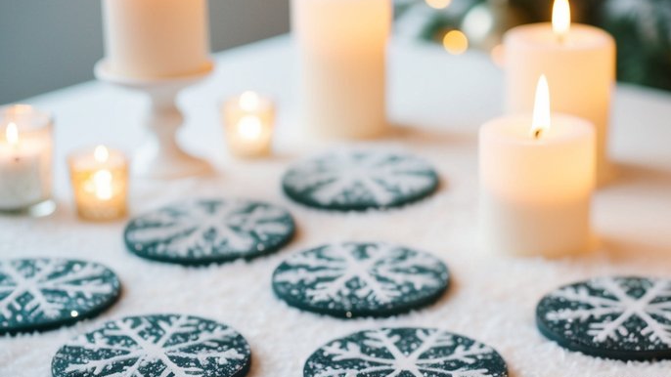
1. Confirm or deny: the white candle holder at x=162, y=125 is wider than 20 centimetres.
no
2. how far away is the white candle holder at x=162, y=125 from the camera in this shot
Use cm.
142 centimetres
